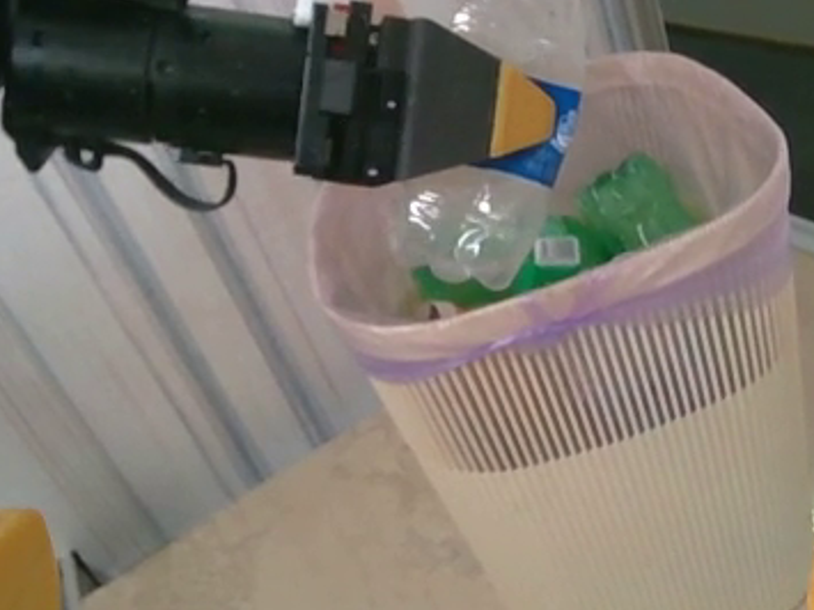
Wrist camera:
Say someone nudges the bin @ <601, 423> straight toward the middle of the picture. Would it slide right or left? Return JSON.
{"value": "left"}

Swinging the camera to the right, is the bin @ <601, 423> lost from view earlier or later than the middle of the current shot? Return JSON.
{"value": "later"}

